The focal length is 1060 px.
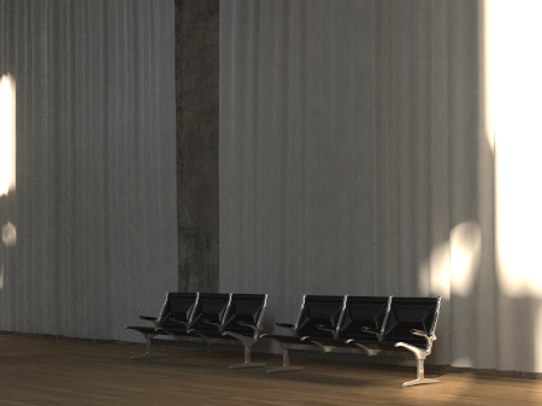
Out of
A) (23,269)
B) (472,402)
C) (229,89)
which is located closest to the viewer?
(472,402)

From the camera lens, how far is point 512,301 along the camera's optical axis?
421 inches

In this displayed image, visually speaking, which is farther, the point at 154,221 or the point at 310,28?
the point at 154,221

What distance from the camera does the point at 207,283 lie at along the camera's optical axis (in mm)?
14199

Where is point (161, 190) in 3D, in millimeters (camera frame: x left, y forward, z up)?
(1517, 14671, 166)

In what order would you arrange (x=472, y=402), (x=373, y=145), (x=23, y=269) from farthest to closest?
(x=23, y=269) > (x=373, y=145) > (x=472, y=402)

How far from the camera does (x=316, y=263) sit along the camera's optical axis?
12.6m

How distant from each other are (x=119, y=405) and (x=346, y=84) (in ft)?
17.4

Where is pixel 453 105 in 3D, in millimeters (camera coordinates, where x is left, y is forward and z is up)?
(-1882, 11261, 1005)

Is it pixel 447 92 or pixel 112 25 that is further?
pixel 112 25

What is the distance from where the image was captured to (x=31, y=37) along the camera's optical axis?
17305 mm

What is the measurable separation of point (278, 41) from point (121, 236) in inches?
158

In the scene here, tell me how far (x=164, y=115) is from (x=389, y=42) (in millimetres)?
3978

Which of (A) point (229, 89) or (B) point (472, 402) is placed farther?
(A) point (229, 89)

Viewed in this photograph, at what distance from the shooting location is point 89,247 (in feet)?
52.2

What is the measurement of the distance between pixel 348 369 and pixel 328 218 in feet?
6.00

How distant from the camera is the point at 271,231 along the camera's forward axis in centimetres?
1318

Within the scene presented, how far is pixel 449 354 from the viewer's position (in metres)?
11.3

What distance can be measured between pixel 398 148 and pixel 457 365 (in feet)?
7.99

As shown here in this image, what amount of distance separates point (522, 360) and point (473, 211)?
5.19ft

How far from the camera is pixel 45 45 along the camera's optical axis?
55.6ft

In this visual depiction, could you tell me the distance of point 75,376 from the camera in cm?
1088

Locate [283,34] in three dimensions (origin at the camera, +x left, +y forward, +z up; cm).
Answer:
(-14, 1310, 205)
